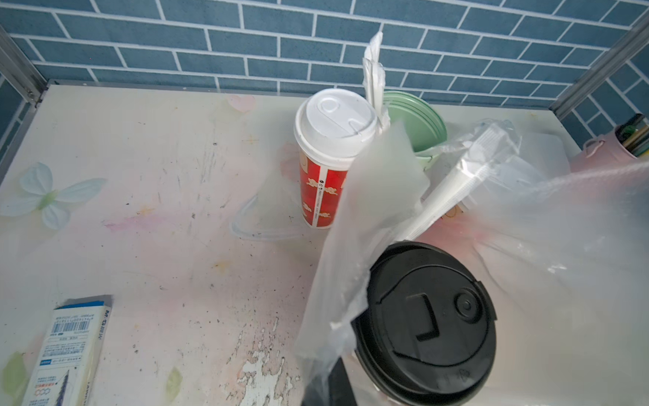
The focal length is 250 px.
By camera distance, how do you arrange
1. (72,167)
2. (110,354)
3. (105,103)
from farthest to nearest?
(105,103) → (72,167) → (110,354)

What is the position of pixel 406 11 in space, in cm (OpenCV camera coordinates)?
(14.7, -32.0, 46.4)

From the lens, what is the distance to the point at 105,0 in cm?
38.7

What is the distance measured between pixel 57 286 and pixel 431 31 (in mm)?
693

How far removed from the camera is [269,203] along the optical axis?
394 mm

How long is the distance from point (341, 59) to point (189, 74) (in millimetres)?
292

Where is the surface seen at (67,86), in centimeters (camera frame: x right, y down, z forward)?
(-44.3, -18.9, 44.6)

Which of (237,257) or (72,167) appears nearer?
(237,257)

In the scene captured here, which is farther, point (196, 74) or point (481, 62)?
point (481, 62)

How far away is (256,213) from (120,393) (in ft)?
0.793

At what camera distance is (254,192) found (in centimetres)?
39.9

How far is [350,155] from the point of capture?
0.779 ft

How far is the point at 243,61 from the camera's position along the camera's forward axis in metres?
0.479

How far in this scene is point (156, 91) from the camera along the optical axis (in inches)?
18.63

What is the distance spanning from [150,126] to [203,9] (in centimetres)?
19.4

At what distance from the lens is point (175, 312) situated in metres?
0.300

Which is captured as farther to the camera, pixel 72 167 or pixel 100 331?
pixel 72 167

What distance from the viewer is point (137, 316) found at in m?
0.292

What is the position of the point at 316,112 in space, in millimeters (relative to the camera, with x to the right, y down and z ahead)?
(-8, -79, 240)

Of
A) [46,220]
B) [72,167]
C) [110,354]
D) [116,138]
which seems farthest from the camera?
[116,138]

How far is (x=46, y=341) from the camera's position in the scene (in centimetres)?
26.2

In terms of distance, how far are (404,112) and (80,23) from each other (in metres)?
0.506

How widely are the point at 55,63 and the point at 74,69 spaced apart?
2.4cm
